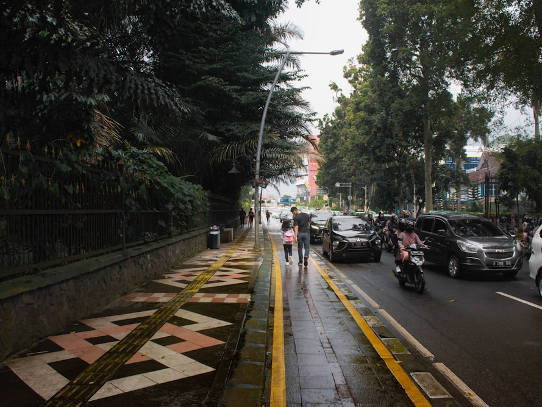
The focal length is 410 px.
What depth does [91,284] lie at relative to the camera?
20.5ft

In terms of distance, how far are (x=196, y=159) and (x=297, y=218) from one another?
26.5 feet

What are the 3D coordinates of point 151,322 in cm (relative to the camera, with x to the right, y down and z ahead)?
(-167, 166, 576)

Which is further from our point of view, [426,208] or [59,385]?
[426,208]

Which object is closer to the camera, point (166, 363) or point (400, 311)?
point (166, 363)

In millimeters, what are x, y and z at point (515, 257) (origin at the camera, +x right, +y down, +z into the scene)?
(5847, 1297, 9648)

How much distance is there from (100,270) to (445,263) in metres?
8.38

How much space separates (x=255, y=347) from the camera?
15.8 feet

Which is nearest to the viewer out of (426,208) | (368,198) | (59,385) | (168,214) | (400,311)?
(59,385)

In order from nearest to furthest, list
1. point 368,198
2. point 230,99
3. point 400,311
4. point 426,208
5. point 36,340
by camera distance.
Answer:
point 36,340 → point 400,311 → point 230,99 → point 426,208 → point 368,198

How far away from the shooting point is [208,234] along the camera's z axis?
18.2 meters

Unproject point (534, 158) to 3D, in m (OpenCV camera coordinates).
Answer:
(19.43, -3.28, 29.72)

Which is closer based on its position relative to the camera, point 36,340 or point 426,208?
point 36,340

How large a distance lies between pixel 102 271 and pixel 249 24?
16.5 m

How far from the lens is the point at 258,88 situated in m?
20.7

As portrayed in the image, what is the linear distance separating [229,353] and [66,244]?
118 inches

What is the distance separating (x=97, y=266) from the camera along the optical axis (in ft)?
20.9

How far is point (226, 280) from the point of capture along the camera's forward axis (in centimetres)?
945

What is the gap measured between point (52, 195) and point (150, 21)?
2818mm

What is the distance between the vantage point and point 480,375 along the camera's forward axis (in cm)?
410

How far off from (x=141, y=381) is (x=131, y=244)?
5047mm

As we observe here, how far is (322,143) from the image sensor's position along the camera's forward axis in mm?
58101

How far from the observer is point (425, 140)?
29573mm
